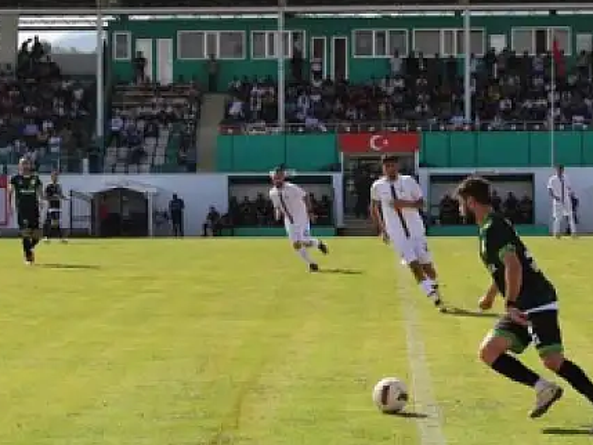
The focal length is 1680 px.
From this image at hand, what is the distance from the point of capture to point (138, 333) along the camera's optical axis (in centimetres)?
1821

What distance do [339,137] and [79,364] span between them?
45.3m

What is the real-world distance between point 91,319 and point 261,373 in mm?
5631

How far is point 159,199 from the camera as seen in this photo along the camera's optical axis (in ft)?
196

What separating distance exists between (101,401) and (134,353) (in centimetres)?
330

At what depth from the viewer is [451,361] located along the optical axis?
50.7 ft

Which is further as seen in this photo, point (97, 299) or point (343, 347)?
point (97, 299)

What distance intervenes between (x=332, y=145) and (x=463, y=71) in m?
9.54

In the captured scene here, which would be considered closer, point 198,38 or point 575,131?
point 575,131

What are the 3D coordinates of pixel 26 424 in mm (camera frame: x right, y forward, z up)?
(-1897, 11879, -1425)

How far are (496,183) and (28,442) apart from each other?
163ft

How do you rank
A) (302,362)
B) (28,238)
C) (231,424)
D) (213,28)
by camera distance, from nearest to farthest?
(231,424) → (302,362) → (28,238) → (213,28)

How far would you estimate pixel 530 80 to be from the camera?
6607 centimetres

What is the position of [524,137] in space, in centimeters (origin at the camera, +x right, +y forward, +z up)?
(805, 5935, 300)

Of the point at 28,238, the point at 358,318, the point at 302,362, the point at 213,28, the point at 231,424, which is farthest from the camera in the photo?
the point at 213,28

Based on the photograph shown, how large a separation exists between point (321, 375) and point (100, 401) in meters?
2.31

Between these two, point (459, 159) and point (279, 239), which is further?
point (459, 159)

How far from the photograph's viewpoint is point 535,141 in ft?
194

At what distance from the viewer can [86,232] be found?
195 ft

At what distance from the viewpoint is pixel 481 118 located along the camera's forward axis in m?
64.3

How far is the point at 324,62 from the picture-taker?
7025 centimetres

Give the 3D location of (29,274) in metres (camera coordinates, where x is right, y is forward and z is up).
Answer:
(-4.61, 29.14, -0.89)

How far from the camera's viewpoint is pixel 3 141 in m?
63.3
